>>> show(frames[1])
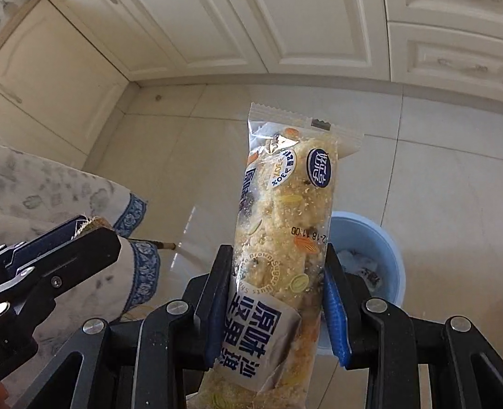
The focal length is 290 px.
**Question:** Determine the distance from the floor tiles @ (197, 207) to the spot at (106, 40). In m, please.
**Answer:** approx 0.786m

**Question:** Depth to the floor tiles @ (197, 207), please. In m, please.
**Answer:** Close to 0.869m.

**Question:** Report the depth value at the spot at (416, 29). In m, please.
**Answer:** 0.466m or so.

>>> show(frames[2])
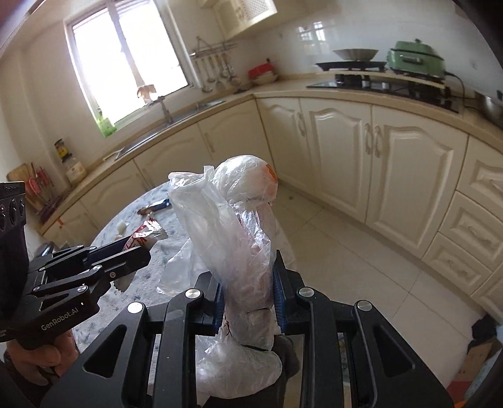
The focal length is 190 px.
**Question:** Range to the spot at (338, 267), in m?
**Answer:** The camera is 0.846m from the spot at (338, 267).

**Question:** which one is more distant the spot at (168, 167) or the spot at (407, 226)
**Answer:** The spot at (168, 167) is deeper.

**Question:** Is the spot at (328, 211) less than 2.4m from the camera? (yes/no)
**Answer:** yes

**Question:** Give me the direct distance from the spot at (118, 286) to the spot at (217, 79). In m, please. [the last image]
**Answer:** About 1.683m, straight-line.

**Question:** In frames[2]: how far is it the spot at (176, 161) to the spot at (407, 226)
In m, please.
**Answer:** About 1.215m, straight-line.

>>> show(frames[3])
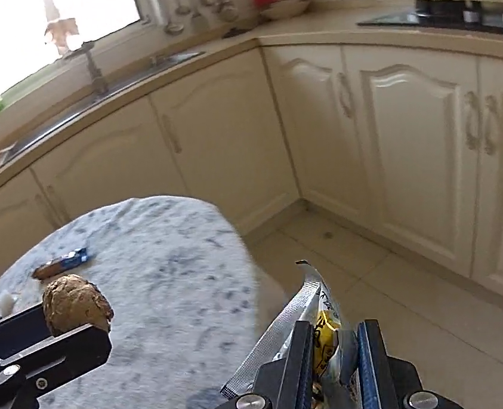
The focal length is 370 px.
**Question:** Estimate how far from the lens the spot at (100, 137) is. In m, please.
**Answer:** Somewhere near 0.991m.

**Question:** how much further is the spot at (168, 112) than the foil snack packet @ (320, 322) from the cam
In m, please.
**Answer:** Close to 0.957m.

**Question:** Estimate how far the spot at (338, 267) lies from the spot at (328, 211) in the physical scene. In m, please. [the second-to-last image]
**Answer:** roughly 0.402m

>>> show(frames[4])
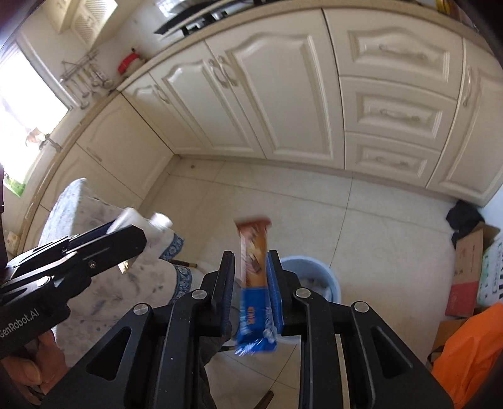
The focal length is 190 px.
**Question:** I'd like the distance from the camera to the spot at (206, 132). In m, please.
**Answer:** About 0.944m.

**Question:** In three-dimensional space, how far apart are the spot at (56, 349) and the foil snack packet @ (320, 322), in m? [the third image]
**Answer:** Best guess: 0.116m.

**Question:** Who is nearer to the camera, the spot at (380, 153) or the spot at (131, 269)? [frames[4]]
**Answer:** Going with the spot at (131, 269).

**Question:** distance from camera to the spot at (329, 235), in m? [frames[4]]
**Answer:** I'd estimate 0.708m.

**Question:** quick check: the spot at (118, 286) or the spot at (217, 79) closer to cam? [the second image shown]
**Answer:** The spot at (118, 286) is in front.

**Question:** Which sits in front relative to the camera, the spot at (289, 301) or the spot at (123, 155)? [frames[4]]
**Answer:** It looks like the spot at (289, 301) is nearer.

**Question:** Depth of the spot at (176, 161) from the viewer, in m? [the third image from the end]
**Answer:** 1.016m, roughly.

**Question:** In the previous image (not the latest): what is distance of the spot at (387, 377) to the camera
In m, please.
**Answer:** It's roughly 0.081m from the lens.

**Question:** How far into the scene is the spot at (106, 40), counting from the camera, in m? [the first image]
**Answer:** Its depth is about 0.911m.

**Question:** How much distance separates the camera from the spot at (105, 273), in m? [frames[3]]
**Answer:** I'd estimate 0.410m.

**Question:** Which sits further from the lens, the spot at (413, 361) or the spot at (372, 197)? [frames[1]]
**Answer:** The spot at (372, 197) is the farther one.

